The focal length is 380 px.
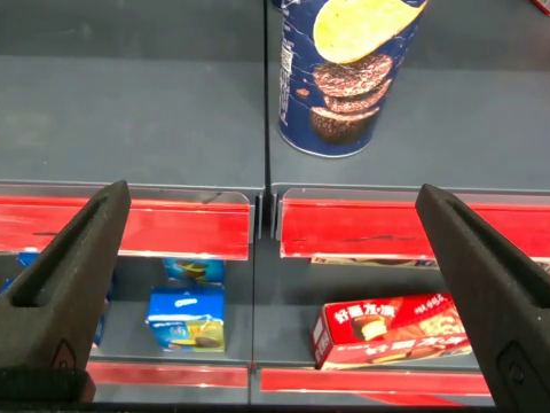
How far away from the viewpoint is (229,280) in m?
0.636

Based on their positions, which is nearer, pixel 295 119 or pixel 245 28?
pixel 295 119

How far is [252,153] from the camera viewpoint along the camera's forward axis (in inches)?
10.29

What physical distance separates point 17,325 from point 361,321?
489mm

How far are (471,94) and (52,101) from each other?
0.336m

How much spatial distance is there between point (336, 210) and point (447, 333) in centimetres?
36.8

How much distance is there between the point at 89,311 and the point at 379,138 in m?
0.240

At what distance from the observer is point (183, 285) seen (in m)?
0.586

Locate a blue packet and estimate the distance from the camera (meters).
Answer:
[187,319], 0.466 meters

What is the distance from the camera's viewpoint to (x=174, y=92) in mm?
292

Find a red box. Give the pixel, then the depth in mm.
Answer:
[387, 330], 504 mm

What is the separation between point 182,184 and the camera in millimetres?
240

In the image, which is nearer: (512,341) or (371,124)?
(512,341)

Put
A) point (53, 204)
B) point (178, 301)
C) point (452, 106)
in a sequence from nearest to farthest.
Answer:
point (53, 204) → point (452, 106) → point (178, 301)

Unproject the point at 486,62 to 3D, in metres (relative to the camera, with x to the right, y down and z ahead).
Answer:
(0.188, -0.129, 0.342)

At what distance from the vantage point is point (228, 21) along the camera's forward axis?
0.360 meters

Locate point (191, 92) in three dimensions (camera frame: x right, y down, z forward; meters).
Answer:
(-0.066, -0.091, 0.293)

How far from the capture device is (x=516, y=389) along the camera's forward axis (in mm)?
81

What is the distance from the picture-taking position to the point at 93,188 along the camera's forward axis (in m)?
0.230
